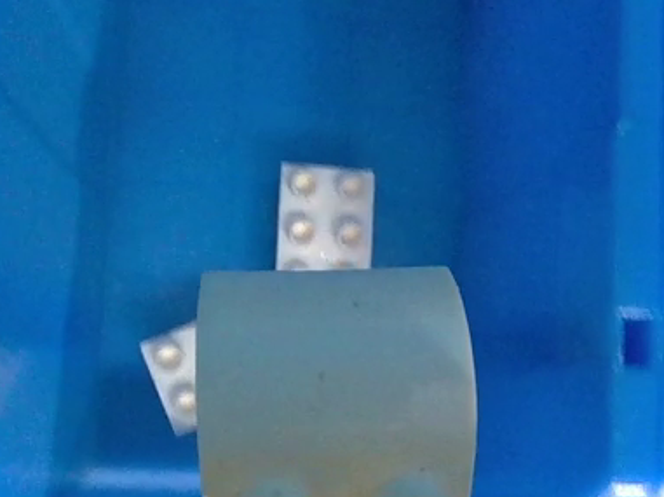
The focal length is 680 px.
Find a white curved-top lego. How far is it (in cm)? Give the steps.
Location: (337, 447)
Edges: (200, 478), (472, 469)
Size in pixels = sqrt((472 - 200)^2 + (478 - 469)^2) = 272 px
Actual size ≈ 3.3 cm
Distance from the camera = focal length * actual size / size in pixels = 680 * 3.3 / 272 = 8.2 cm
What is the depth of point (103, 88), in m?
0.22
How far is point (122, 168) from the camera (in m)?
0.24
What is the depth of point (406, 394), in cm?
8.1
